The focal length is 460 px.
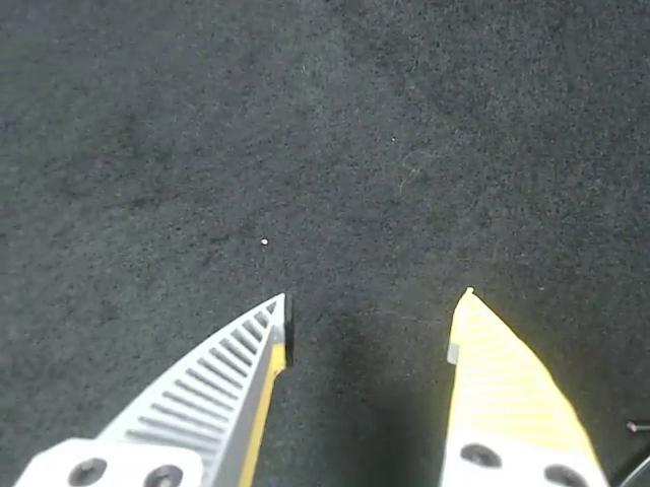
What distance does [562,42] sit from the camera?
0.192 metres

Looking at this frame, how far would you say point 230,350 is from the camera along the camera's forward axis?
0.347 ft

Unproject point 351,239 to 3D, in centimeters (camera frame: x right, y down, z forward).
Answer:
(1.4, 0.1, 17.1)

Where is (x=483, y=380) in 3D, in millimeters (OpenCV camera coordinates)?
(35, 29, 95)

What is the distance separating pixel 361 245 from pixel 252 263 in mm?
40

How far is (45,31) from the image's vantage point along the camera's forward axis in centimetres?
17.4

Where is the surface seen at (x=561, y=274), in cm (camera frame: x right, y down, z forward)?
(9.3, 1.4, 17.5)

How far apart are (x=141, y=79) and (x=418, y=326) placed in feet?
0.452

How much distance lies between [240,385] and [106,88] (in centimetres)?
13.2

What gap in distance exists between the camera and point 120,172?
0.168 m

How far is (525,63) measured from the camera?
189 millimetres

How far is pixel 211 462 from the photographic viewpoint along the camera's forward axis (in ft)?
0.248

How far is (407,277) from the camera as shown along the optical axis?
0.557 feet

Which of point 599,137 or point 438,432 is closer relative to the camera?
point 438,432

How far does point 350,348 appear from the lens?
0.537 feet

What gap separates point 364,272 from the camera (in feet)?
0.554

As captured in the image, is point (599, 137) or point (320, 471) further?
point (599, 137)

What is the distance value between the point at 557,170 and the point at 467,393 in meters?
0.125

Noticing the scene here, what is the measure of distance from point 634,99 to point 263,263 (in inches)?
6.53

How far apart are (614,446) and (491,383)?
0.112 m
